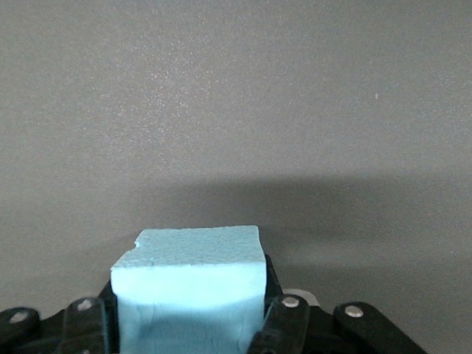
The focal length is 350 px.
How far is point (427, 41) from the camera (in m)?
0.170
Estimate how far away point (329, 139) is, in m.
0.173
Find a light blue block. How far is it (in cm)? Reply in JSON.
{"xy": [188, 287], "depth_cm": 12.2}
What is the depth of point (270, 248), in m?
0.175
